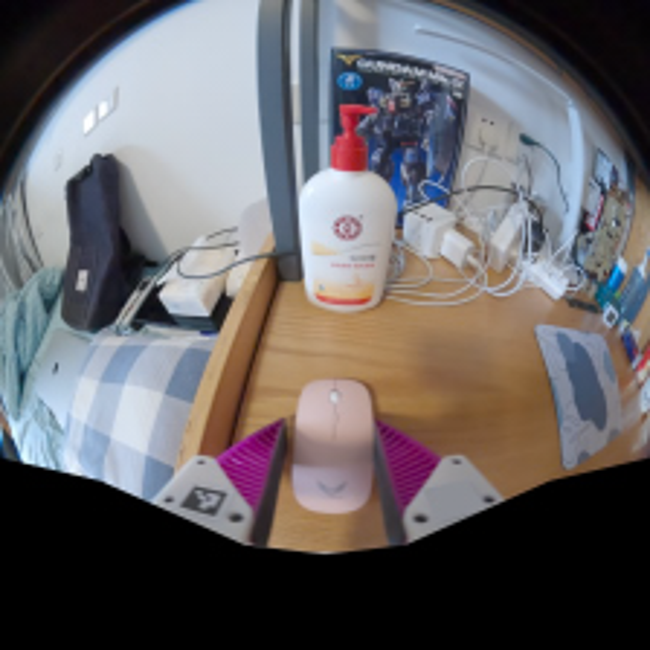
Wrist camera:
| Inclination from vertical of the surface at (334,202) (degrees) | 11 |
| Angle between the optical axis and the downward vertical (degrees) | 38 |
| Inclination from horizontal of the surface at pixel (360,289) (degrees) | 88 |
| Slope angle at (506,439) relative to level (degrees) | 0 |
